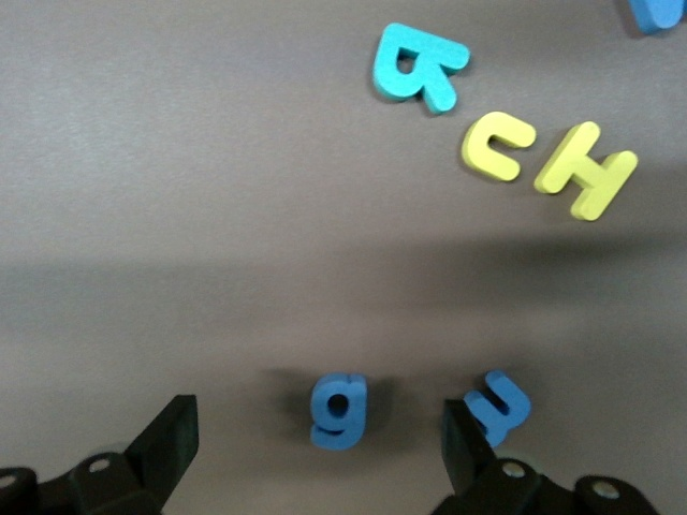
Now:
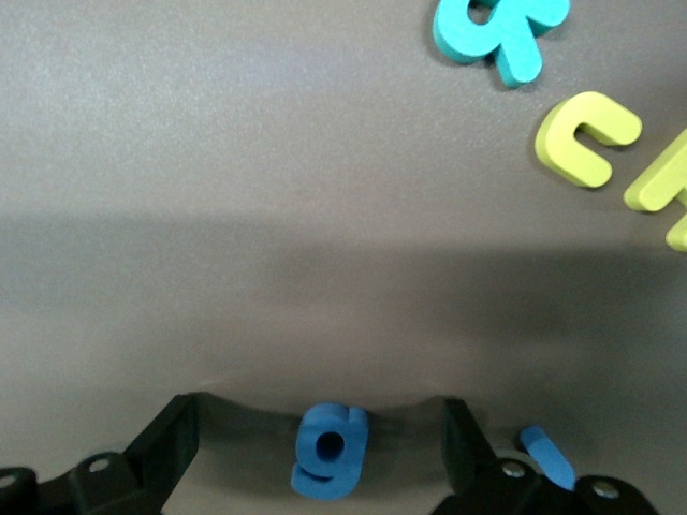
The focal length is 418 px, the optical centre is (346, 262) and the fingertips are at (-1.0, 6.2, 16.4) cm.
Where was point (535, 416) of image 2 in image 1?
[494, 362]
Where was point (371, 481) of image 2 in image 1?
[374, 430]
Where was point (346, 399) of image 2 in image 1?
[346, 366]
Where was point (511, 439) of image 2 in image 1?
[479, 382]
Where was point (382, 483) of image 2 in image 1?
[383, 431]
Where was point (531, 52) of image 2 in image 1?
[447, 88]
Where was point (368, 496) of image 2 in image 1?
[374, 444]
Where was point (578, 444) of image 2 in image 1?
[530, 379]
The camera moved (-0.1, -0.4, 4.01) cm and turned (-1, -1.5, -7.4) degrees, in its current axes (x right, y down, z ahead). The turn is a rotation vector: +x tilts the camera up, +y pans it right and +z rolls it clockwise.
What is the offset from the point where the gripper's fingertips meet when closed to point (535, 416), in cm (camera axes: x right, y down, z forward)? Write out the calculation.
Same point in image 1: (494, 362)
Lens distortion: small
Without the rotation = (494, 362) rotated by (1, 1.5, 7.4) degrees = (492, 374)
Shift in x = 492 - 535 = -43 px
Pixels from centre = 492 - 346 = 146 px
Depth = (focal length × move right - pixels from centre × move ahead) / shift = (418 × (-0.1) - 146 × 4.01) / (-43) = (-41.8 - 585.46) / (-43) = -627.26 / (-43) = 14.6 cm
Right of the camera ≈ 6.7 cm
Down from the camera ≈ 5.5 cm
From the fingertips = (right, down, depth) - fingertips = (6.7, 5.5, 14.6) - (-1.0, 6.2, 16.4) = (7.7, -0.7, -1.8) cm
Would closing now pinch that exact spot? no
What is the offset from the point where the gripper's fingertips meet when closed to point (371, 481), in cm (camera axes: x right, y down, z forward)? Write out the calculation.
Same point in image 1: (374, 430)
Lens distortion: small
Without the rotation = (374, 430) rotated by (1, 1.5, 7.4) degrees = (363, 425)
Shift in y = 425 - 481 = -56 px
Pixels from centre = 425 - 262 = 163 px
Depth = (focal length × move down - pixels from centre × move ahead) / shift = (418 × (-0.4) - 163 × 4.01) / (-56) = (-167.2 - 653.63) / (-56) = -820.83 / (-56) = 14.7 cm
Right of the camera = (x - centre x) × depth / focal length = (371 - 346) × 14.7 / 418 = 0.9 cm
Down from the camera = (y - centre y) × depth / focal length = (481 - 262) × 14.7 / 418 = 7.7 cm
From the fingertips = (right, down, depth) - fingertips = (0.9, 7.7, 14.7) - (-1.0, 6.2, 16.4) = (1.9, 1.5, -1.7) cm
Would closing now pinch that exact spot? maybe
